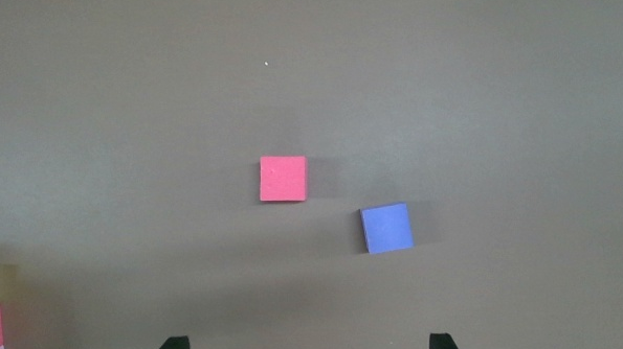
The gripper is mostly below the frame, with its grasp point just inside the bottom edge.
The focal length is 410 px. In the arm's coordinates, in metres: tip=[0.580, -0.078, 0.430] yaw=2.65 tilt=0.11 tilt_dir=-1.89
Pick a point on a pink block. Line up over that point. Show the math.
Pink block: pixel (283, 172)
Where the gripper would land: (333, 232)
Gap right in the picture ≈ -0.064 m
Gap up in the picture ≈ 0.086 m
Picture right, in the arm's axes = (cos(yaw), sin(yaw)) = (cos(2.65), sin(2.65)) = (-0.882, 0.472)
Picture up, in the arm's axes = (-sin(yaw), cos(yaw)) = (-0.472, -0.882)
Move = gap right × picture right + gap up × picture up = -0.064 × (-0.882, 0.472) + 0.086 × (-0.472, -0.882) = (0.016, -0.106) m
New position = tip + move = (0.580, -0.078) + (0.016, -0.106) = (0.596, -0.184) m
Length of the move = √(0.016² + (-0.106)²) = 0.107 m
Lined up already (within 0.02 m)? 0.107 ≥ 0.02, so no
